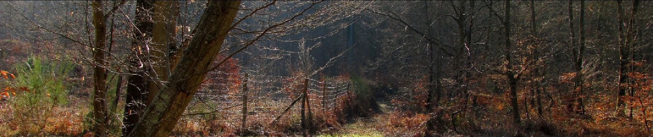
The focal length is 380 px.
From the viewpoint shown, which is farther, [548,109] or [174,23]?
[548,109]

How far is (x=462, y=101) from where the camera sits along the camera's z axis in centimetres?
962

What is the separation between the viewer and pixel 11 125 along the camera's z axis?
20.2 ft

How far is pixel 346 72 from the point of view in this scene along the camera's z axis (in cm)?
2419

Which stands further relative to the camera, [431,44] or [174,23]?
[431,44]

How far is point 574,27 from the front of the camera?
15.2 meters

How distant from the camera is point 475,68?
909 cm

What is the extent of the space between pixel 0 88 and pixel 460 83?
31.2ft

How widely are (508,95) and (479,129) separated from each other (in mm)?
1441

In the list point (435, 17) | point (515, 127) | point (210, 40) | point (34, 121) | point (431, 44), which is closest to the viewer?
point (210, 40)

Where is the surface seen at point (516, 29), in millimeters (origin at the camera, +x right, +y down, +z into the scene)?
(5565, -1151, 11016)

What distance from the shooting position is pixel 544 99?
11961 millimetres

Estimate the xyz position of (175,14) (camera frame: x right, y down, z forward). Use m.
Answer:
(-1.37, -0.50, 3.44)

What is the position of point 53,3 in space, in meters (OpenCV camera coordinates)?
(-3.26, -0.77, 4.50)

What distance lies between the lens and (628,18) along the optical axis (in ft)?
37.0

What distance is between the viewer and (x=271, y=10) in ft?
12.3

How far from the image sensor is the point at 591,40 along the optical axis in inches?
517

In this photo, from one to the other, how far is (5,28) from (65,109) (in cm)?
177

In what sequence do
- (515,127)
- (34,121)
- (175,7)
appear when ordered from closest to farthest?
(175,7), (34,121), (515,127)

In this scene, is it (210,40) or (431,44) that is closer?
(210,40)

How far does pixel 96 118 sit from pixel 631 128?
11.4m

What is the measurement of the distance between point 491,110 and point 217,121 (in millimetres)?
7588

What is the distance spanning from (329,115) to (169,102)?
9.97 meters
